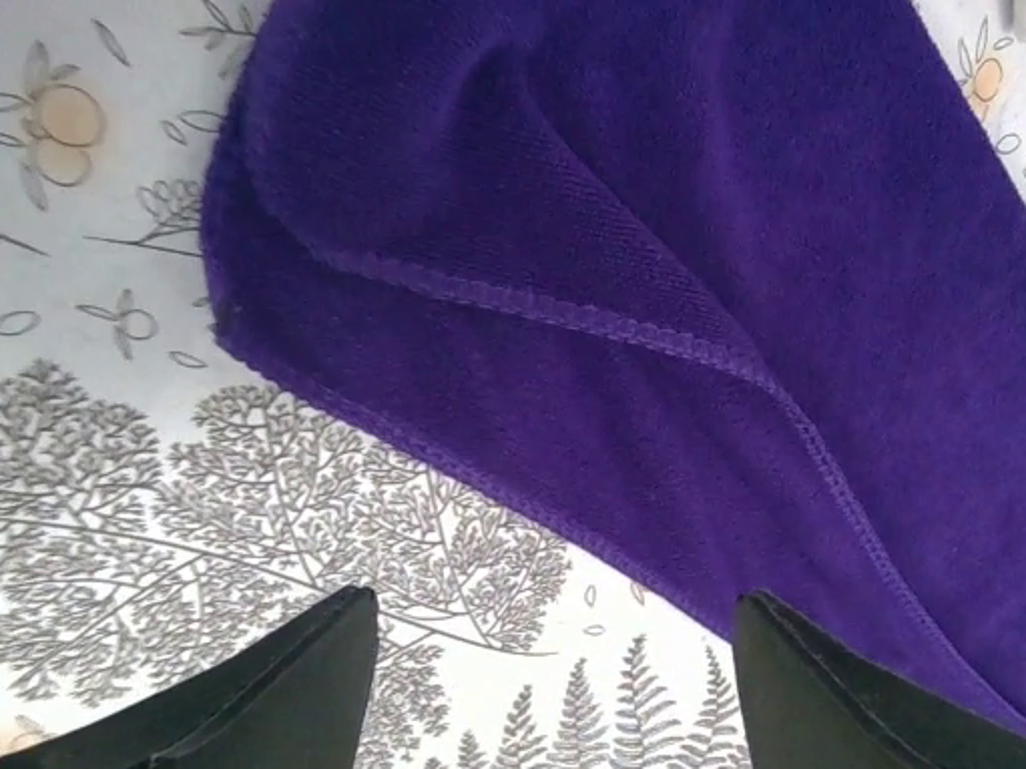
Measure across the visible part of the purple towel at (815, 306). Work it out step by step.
True span ~ 15.3 cm
Opposite edges: (656, 589), (947, 73)
Span in the image = sqrt((947 - 656)**2 + (589 - 73)**2) = 592 px
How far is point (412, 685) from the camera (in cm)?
22.6
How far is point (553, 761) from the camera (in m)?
0.262
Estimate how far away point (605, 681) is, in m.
0.258
